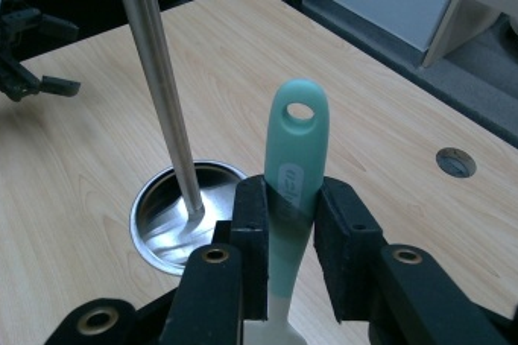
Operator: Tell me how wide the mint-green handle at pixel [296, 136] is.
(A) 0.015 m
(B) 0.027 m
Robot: (A)
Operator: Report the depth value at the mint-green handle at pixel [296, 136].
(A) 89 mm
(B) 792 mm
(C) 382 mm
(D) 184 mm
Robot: (A)
